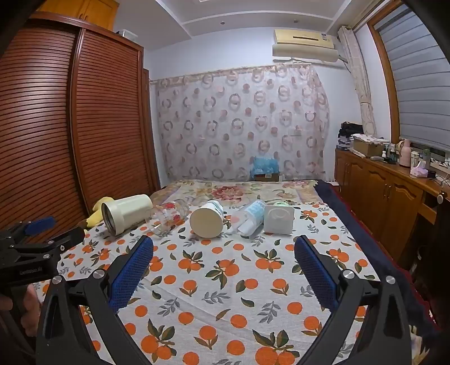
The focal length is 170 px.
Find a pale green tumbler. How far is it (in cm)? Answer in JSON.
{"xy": [126, 213], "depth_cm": 38.3}
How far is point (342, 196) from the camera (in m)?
1.818
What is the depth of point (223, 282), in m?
0.241
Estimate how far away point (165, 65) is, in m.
2.002
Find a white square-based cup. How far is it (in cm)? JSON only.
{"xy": [279, 219], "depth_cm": 34.5}
